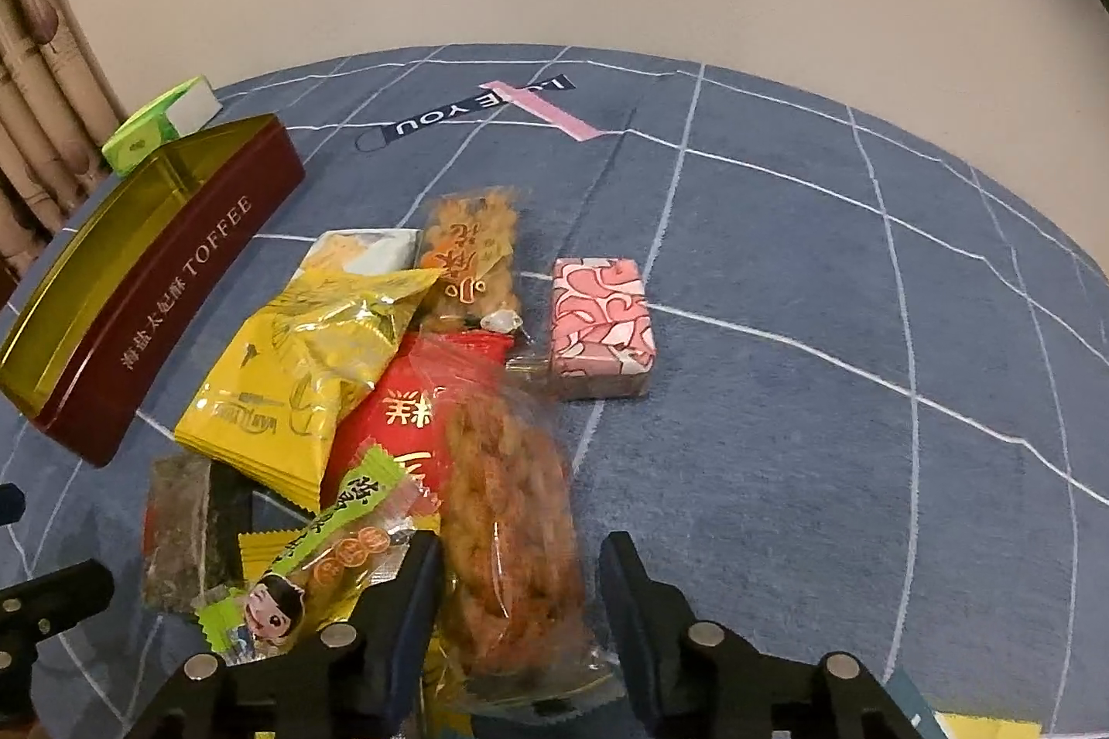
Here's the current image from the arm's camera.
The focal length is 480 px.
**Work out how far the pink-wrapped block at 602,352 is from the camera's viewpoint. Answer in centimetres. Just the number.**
14

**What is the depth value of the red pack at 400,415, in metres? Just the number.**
0.15

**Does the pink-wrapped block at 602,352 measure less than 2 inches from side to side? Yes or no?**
Yes.

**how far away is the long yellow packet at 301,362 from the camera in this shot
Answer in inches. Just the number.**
5

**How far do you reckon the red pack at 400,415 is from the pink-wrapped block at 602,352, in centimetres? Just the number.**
6

